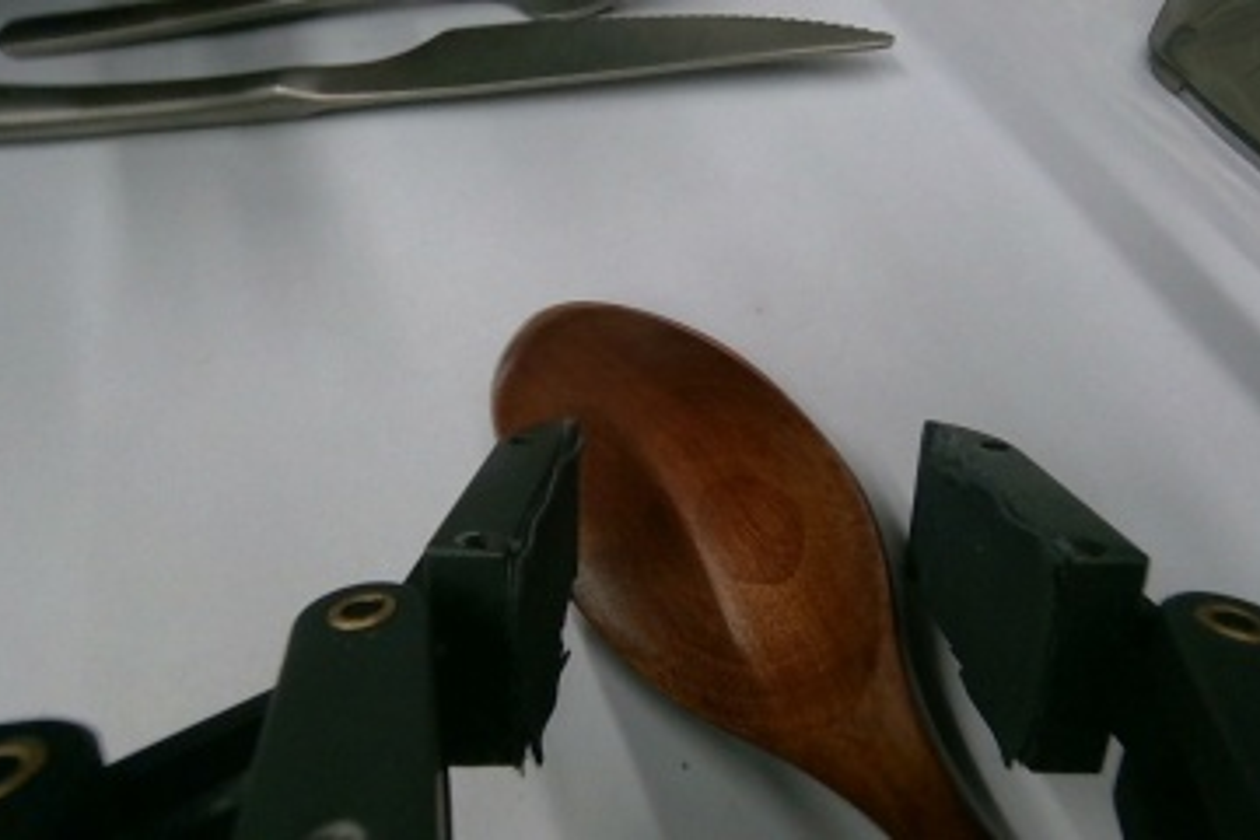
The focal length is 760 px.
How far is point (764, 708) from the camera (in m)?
0.094
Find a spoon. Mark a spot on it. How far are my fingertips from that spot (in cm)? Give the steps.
Where the fingertips would meet: pixel (731, 464), depth ≈ 11.2 cm
Spoon: pixel (729, 589), depth ≈ 9.8 cm
Forward = object depth - fingertip depth = 9.8 - 11.2 = -1.4 cm
Right of the fingertips ≈ -0.1 cm
Down from the fingertips ≈ 1.5 cm
Total distance = sqrt(forward^2 + right^2 + down^2) = sqrt((-1.4)^2 + (-0.1)^2 + 1.5^2) = 2.1 cm
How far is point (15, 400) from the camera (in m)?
0.142
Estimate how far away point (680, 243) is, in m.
0.139
